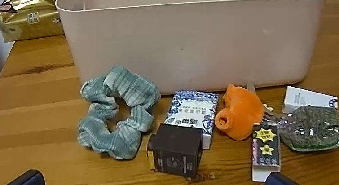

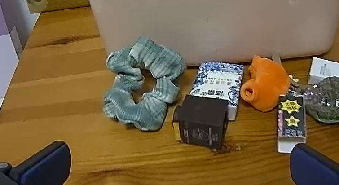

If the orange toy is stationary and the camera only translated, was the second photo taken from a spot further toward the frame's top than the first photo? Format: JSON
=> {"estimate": "no"}
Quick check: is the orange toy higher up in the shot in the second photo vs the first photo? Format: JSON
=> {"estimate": "yes"}
